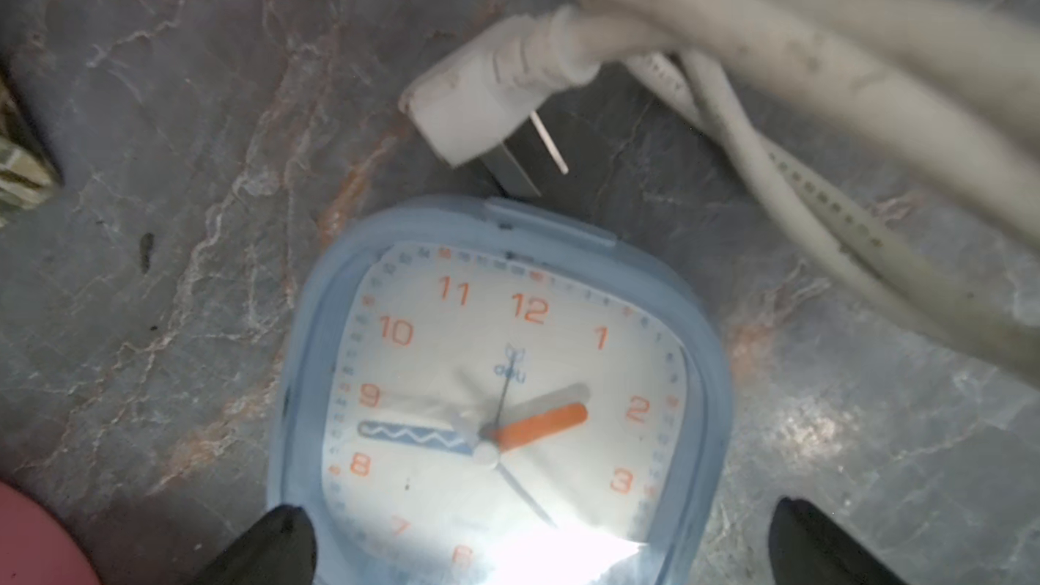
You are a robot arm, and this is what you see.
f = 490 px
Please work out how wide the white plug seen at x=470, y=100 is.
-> 0.7 inches.
